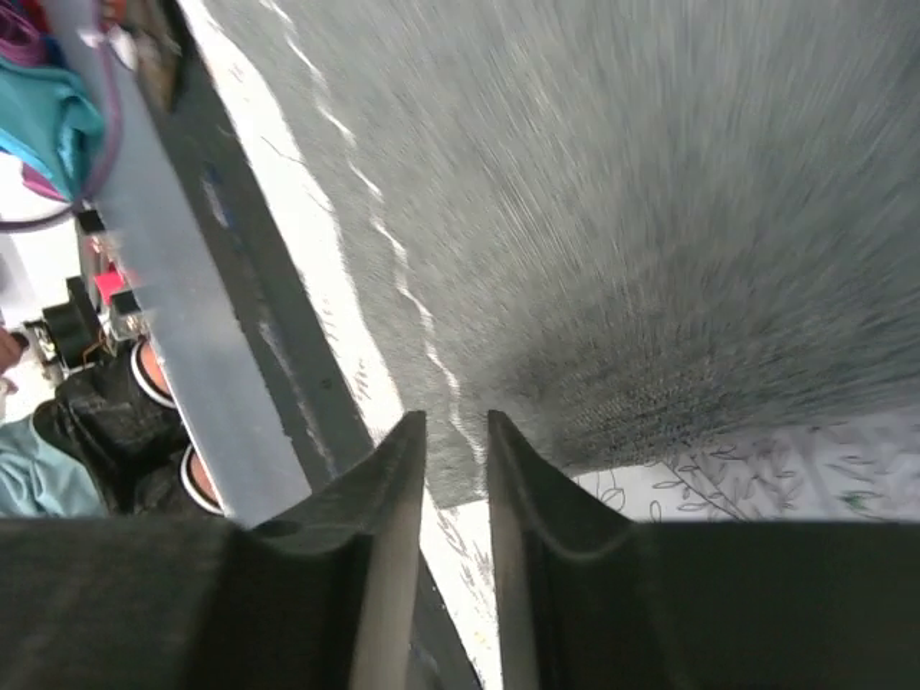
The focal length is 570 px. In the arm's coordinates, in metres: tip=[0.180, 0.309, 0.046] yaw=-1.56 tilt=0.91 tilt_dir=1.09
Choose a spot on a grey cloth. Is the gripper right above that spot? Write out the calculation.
Grey cloth: pixel (653, 201)
Spot straight below the gripper: (537, 382)
Offset right in the image ≈ 0.032 m
Offset up in the image ≈ 0.060 m
Image right, in the arm's axes = (cos(yaw), sin(yaw)) = (cos(-1.56), sin(-1.56)) = (0.011, -1.000)
Image up, in the arm's axes = (-sin(yaw), cos(yaw)) = (1.000, 0.011)
Move = offset right × image right + offset up × image up = 0.032 × (0.011, -1.000) + 0.060 × (1.000, 0.011) = (0.060, -0.031) m
Goal = tip + move = (0.180, 0.309) + (0.060, -0.031) = (0.240, 0.278) m
Distance to move = √(0.060² + (-0.031)²) = 0.068 m
Lined up (within 0.02 m)? 0.068 ≥ 0.02, so no
